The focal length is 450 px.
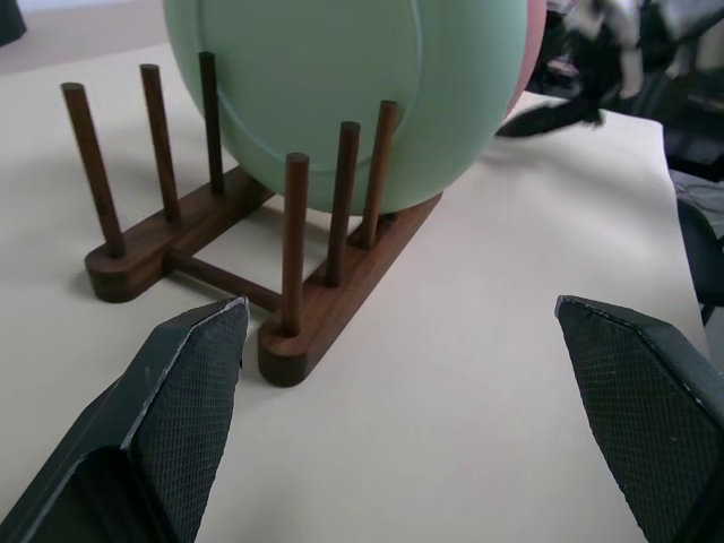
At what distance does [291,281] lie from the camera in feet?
0.560

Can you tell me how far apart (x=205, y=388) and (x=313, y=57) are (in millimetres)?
178

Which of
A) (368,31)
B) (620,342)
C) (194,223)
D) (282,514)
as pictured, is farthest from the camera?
(194,223)

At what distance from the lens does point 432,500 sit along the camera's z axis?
6.15 inches

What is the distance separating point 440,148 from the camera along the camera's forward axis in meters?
0.213

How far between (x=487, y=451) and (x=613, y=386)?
10.6 centimetres

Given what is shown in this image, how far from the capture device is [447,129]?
206 mm

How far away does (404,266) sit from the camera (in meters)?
0.266

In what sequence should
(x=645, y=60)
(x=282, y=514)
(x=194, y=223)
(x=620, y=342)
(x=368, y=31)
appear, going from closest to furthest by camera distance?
(x=620, y=342)
(x=282, y=514)
(x=368, y=31)
(x=194, y=223)
(x=645, y=60)

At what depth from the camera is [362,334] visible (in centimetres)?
21.8

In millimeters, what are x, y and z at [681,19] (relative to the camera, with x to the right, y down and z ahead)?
(226, -180, 318)

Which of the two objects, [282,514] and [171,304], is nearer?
[282,514]

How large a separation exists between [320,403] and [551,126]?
329 millimetres

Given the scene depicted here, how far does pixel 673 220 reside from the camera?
372 millimetres

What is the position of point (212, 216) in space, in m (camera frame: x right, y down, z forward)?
(-0.086, -0.032, 0.256)

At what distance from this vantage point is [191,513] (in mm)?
69

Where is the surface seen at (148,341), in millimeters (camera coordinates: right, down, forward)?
(-35, 11, 73)

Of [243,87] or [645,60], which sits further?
[645,60]

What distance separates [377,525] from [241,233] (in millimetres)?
181

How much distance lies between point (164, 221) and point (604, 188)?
0.363 metres

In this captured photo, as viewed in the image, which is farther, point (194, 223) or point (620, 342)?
point (194, 223)

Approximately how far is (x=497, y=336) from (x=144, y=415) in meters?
0.195

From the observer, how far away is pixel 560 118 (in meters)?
0.384
